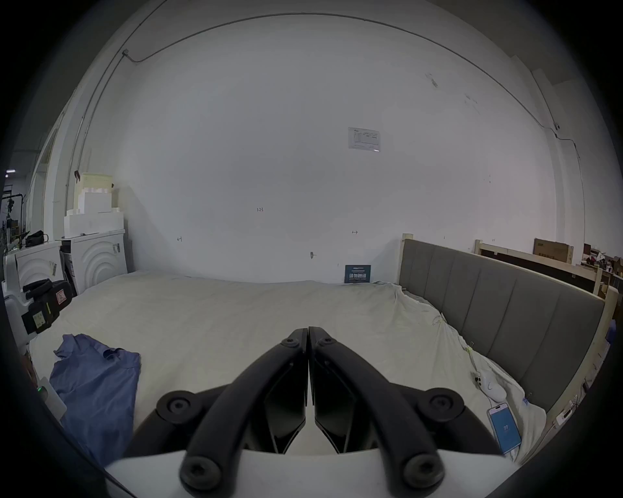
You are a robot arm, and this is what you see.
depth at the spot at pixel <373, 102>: 1019 millimeters
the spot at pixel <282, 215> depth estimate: 1143 millimeters
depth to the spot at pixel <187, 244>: 1153 millimeters
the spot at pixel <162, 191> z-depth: 1084 millimeters
